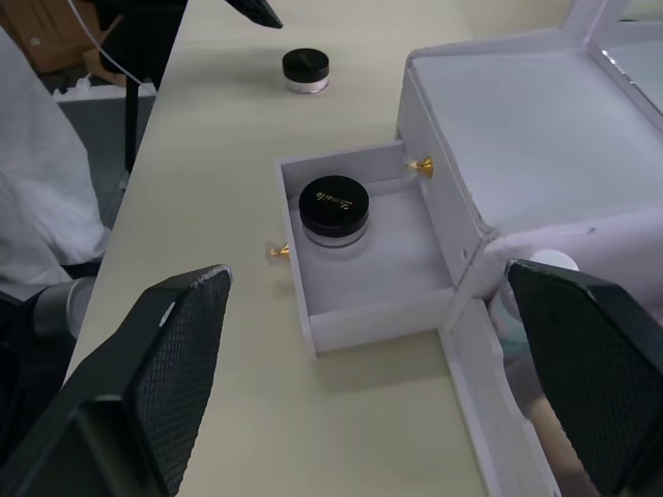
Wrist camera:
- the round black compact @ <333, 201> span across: 5 cm
